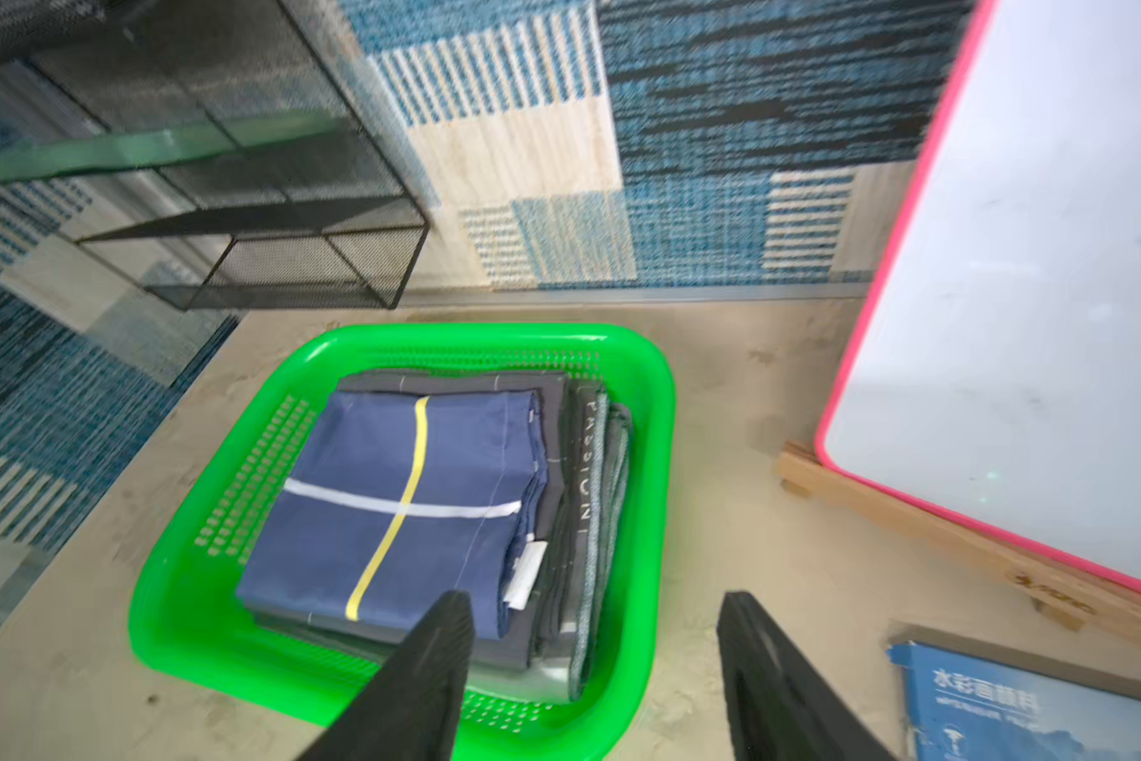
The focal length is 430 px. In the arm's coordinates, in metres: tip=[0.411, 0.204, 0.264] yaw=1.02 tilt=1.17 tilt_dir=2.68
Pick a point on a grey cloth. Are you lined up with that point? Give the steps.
Grey cloth: at (558, 472)
Going straight down, the gripper lands at: (675, 714)
Offset right in the image ≈ -0.067 m
Offset up in the image ≈ 0.129 m
Image right, in the arm's axes = (cos(yaw), sin(yaw)) = (cos(1.02), sin(1.02)) = (0.523, 0.852)
Image up, in the arm's axes = (-sin(yaw), cos(yaw)) = (-0.852, 0.523)
Move = offset right × image right + offset up × image up = -0.067 × (0.523, 0.852) + 0.129 × (-0.852, 0.523) = (-0.145, 0.010) m
Target = tip + move = (0.411, 0.204) + (-0.145, 0.010) = (0.266, 0.214) m
Distance to move = √((-0.145)² + 0.010²) = 0.145 m
Lined up (within 0.02 m)? 0.145 ≥ 0.02, so no
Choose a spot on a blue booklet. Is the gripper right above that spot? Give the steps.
Blue booklet: at (1050, 712)
Going straight down, the gripper lands at: (675, 714)
Offset right in the image ≈ 0.203 m
Offset up in the image ≈ -0.001 m
Image right, in the arm's axes = (cos(yaw), sin(yaw)) = (cos(1.02), sin(1.02)) = (0.523, 0.852)
Image up, in the arm's axes = (-sin(yaw), cos(yaw)) = (-0.852, 0.523)
Move = offset right × image right + offset up × image up = 0.203 × (0.523, 0.852) + (-0.001) × (-0.852, 0.523) = (0.107, 0.172) m
Target = tip + move = (0.411, 0.204) + (0.107, 0.172) = (0.518, 0.376) m
Distance to move = √(0.107² + 0.172²) = 0.203 m
Lined up (within 0.02 m)? 0.203 ≥ 0.02, so no
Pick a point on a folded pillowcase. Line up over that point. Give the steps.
Folded pillowcase: at (387, 500)
Going straight down, the gripper lands at: (675, 714)
Offset right in the image ≈ -0.203 m
Offset up in the image ≈ 0.121 m
Image right, in the arm's axes = (cos(yaw), sin(yaw)) = (cos(1.02), sin(1.02)) = (0.523, 0.852)
Image up, in the arm's axes = (-sin(yaw), cos(yaw)) = (-0.852, 0.523)
Move = offset right × image right + offset up × image up = -0.203 × (0.523, 0.852) + 0.121 × (-0.852, 0.523) = (-0.209, -0.110) m
Target = tip + move = (0.411, 0.204) + (-0.209, -0.110) = (0.202, 0.094) m
Distance to move = √((-0.209)² + (-0.110)²) = 0.236 m
Lined up before moving (within 0.02 m)? 0.236 ≥ 0.02, so no
